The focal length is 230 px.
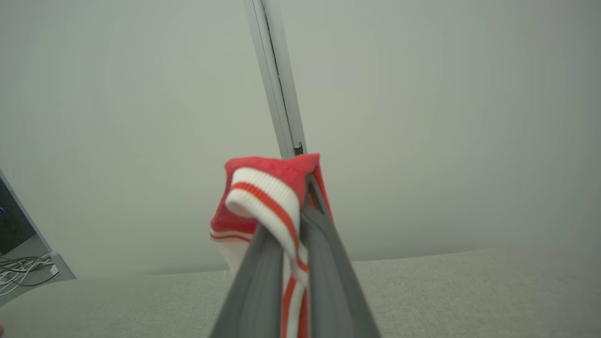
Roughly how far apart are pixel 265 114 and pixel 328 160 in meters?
0.188

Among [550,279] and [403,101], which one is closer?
[550,279]

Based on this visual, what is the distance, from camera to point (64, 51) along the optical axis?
0.559 meters

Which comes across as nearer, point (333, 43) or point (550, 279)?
point (550, 279)

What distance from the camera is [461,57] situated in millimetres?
447

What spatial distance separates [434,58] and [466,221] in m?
0.401

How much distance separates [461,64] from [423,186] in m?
0.274

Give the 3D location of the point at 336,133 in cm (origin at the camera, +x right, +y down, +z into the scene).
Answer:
(8.5, -7.7, 54.2)

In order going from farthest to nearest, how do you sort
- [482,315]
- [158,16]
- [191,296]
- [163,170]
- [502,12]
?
[163,170]
[158,16]
[502,12]
[191,296]
[482,315]

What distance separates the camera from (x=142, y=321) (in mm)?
335

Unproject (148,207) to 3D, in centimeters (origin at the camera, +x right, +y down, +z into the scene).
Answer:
(-46.7, 12.7, 69.8)

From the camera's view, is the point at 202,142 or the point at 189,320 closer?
the point at 189,320

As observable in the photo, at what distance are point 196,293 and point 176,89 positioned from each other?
1.500 ft

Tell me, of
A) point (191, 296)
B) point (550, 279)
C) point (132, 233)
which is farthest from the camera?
point (132, 233)

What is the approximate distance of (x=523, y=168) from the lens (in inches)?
19.66

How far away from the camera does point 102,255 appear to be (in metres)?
0.814

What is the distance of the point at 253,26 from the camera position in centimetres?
49.0

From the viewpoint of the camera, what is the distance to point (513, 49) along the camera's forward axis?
1.392ft

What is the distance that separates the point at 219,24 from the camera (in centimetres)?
49.3

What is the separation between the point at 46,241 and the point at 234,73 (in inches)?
40.63

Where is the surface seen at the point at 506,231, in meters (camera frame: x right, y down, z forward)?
(0.518, 0.164, 0.558)

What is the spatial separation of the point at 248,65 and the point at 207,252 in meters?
0.574

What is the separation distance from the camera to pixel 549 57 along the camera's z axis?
0.417 metres
